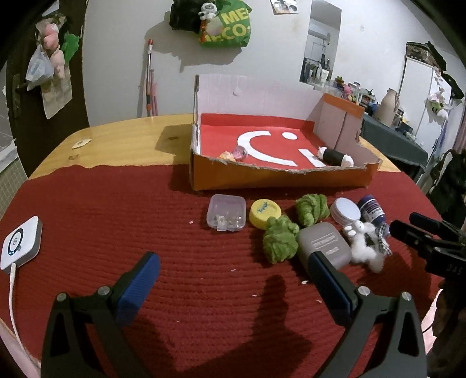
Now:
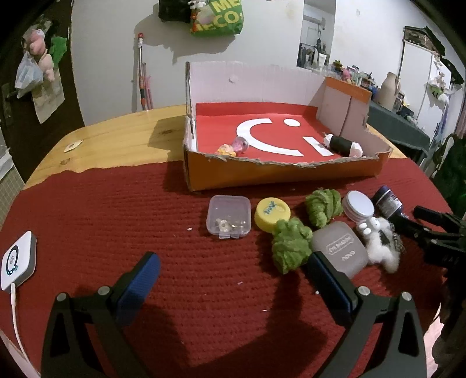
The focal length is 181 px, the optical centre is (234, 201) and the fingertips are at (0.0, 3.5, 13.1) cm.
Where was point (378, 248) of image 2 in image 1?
[363, 248]
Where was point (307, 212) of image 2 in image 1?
[297, 212]
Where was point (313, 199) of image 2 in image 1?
[302, 202]
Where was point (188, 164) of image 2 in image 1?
[193, 165]
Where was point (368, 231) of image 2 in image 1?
[353, 232]
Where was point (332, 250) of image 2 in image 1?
[317, 245]
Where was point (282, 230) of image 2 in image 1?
[272, 225]
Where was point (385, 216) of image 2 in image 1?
[369, 220]
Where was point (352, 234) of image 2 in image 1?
[337, 233]
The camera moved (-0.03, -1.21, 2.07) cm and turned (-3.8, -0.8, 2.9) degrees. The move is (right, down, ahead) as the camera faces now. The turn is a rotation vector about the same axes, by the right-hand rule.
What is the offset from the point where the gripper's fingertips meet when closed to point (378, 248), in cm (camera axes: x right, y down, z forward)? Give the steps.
Match in image 1: (363, 248)
Lens distortion: too large to triangulate
Depth by eye ≈ 12.1 cm
Right of the camera ≈ 13.1 cm
Down from the camera ≈ 4.2 cm
Offset = (right, down, depth) - fingertips = (13.1, 4.2, 12.1) - (0.0, 3.5, 13.1) = (13.1, 0.7, -1.0) cm
If I closed now, would that point be between the fingertips? no
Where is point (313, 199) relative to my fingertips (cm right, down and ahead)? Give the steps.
Match in image 1: (302, 202)
Lens distortion: small
With the camera's turn undone = (302, 202) rotated by (3.8, 0.8, -2.9) degrees = (305, 186)
Disparity in y = 186 - 199 = -13 px
Pixels from centre = 186 - 201 = -15 px
Depth = (focal length × move down - pixels from centre × move ahead) / disparity = (181 × (-1.21) - (-15) × 2.07) / (-13) = (-219.01 - (-31.05)) / (-13) = -187.96 / (-13) = 14.5 cm
Right of the camera ≈ 6.8 cm
Down from the camera ≈ -0.2 cm
Offset = (right, down, depth) - fingertips = (6.8, -0.2, 14.5) - (0.0, 3.5, 13.1) = (6.8, -3.7, 1.4) cm
If I closed now, would that point be between the fingertips? no
